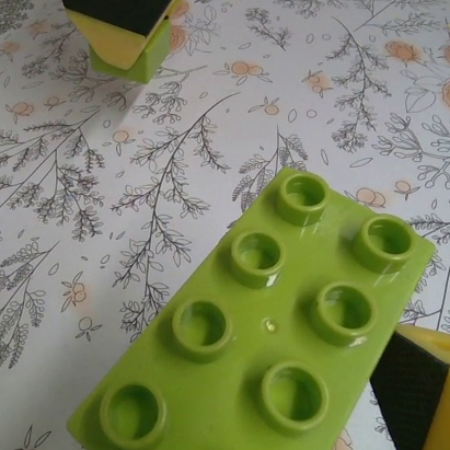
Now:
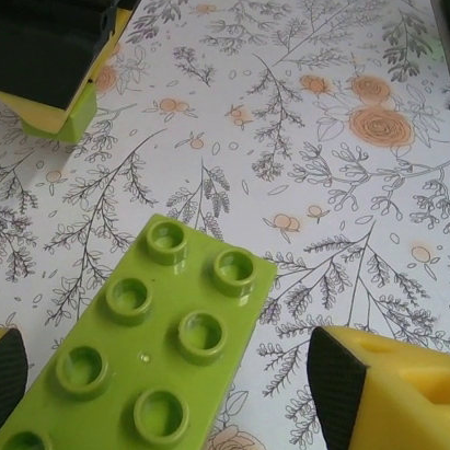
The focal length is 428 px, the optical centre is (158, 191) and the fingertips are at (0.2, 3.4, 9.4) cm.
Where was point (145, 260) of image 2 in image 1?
[272, 216]
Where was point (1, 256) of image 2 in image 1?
[67, 214]
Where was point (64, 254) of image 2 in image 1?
[132, 216]
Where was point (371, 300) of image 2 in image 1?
out of view
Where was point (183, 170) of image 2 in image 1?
[257, 136]
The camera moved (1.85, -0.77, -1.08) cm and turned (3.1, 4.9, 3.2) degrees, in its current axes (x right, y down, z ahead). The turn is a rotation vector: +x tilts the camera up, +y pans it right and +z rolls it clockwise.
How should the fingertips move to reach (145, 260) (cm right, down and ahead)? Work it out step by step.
Match in image 1: (272, 216)
Lens distortion: small
With the camera's turn undone = (272, 216) rotated by (-3.1, -4.9, -3.2) degrees = (236, 233)
Shift in x = 236 − 145 = 91 px
Pixels from centre = 236 − 158 = 78 px
Depth = (focal length × move right − pixels from centre × move ahead) ÷ shift = (428 × 1.85 − 78 × (-1.08)) ÷ 91 = (791.8 − (-84.24)) ÷ 91 = 876.04 ÷ 91 = 9.6 cm
Right of the camera = (x − centre x) × depth ÷ focal length = (145 − 158) × 9.6 ÷ 428 = -0.3 cm
Down from the camera = (y − centre y) × depth ÷ focal length = (260 − 191) × 9.6 ÷ 428 = 1.5 cm
Offset = (right, down, depth) − fingertips = (-0.3, 1.5, 9.6) − (0.2, 3.4, 9.4) = (-0.5, -1.9, 0.2) cm
Between the fingers? maybe
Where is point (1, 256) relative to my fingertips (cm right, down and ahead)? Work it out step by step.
Match in image 1: (67, 214)
Lens distortion: small
With the camera's turn undone = (67, 214) rotated by (-3.1, -4.9, -3.2) degrees = (30, 244)
Shift in x = 30 − 1 = 29 px
Pixels from centre = 30 − 158 = -128 px
Depth = (focal length × move right − pixels from centre × move ahead) ÷ shift = (428 × 1.85 − (-128) × (-1.08)) ÷ 29 = (791.8 − 138.24) ÷ 29 = 653.56 ÷ 29 = 22.5 cm
Right of the camera = (x − centre x) × depth ÷ focal length = (1 − 158) × 22.5 ÷ 428 = -8.3 cm
Down from the camera = (y − centre y) × depth ÷ focal length = (256 − 191) × 22.5 ÷ 428 = 3.4 cm
Offset = (right, down, depth) − fingertips = (-8.3, 3.4, 22.5) − (0.2, 3.4, 9.4) = (-8.5, 0.0, 13.1) cm
Between the fingers? no
